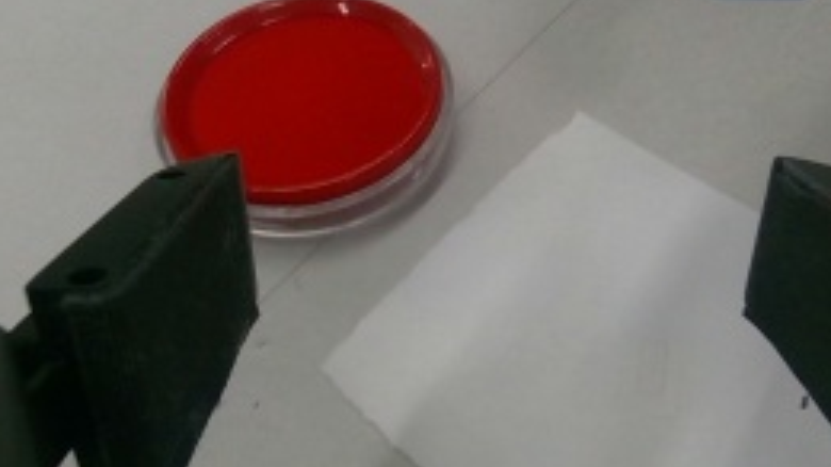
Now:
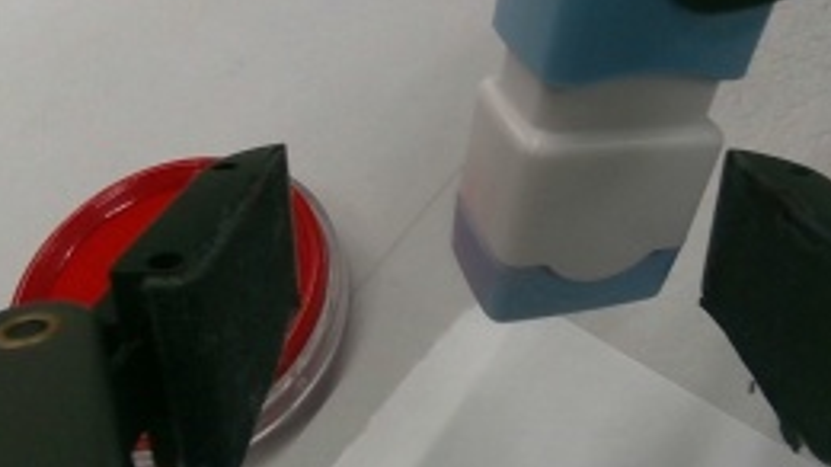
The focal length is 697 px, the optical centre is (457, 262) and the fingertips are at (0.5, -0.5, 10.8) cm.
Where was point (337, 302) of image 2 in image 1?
[444, 120]
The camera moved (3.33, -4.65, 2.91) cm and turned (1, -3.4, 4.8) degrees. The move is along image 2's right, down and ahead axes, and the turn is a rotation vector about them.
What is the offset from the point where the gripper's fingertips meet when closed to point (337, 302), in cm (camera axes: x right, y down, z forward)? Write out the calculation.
Match in image 1: (444, 120)
Lens distortion: small
Corrected for the turn = (444, 120) rotated by (-1, 3.4, -4.8) degrees = (474, 132)
Shift in y = 132 − 302 = -170 px
Pixels from centre = 132 − 262 = -130 px
Depth = (focal length × move down − pixels from centre × move ahead) / shift = (697 × (-4.65) − (-130) × 2.91) / (-170) = (-3241.05 − (-378.3)) / (-170) = -2862.75 / (-170) = 16.8 cm
Right of the camera = (x − centre x) × depth / focal length = (337 − 457) × 16.8 / 697 = -2.9 cm
Down from the camera = (y − centre y) × depth / focal length = (302 − 262) × 16.8 / 697 = 1.0 cm
From the fingertips = (right, down, depth) − fingertips = (-2.9, 1.0, 16.8) − (0.5, -0.5, 10.8) = (-3.4, 1.5, 6.0) cm
Between the fingers? no
